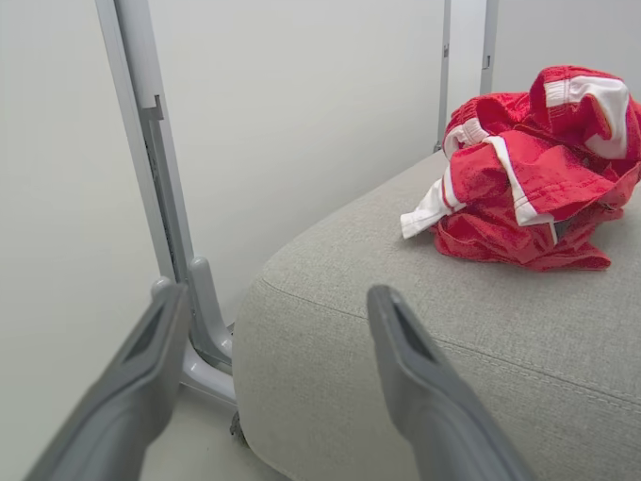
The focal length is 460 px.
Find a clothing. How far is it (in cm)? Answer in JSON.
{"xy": [534, 175], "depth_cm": 33.4}
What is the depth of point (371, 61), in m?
1.073
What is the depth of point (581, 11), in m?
1.023
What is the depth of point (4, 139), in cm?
49.5
